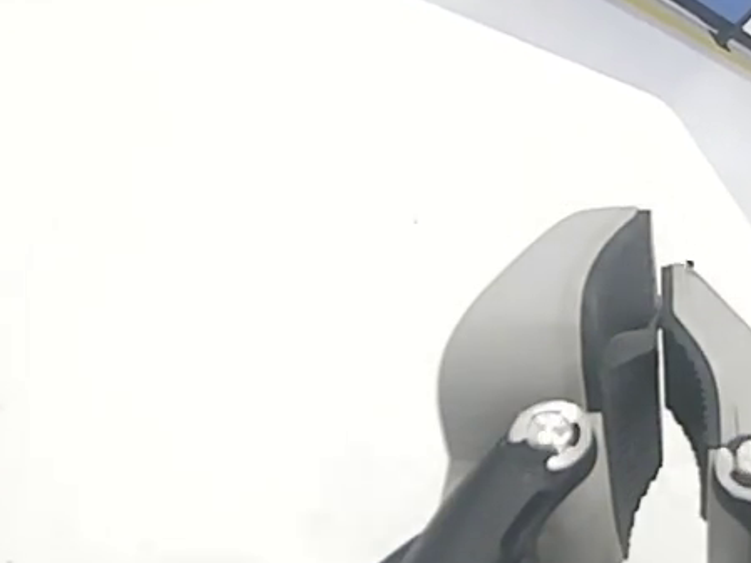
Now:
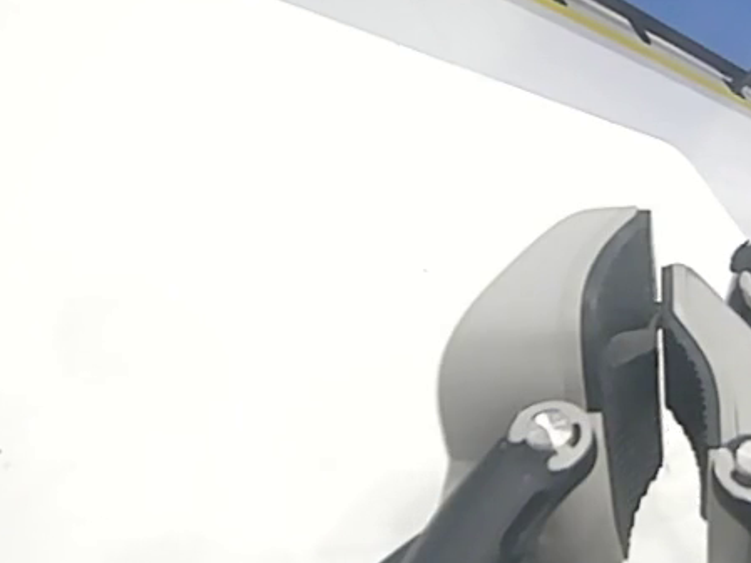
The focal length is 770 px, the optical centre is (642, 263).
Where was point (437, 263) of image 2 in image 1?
[421, 212]
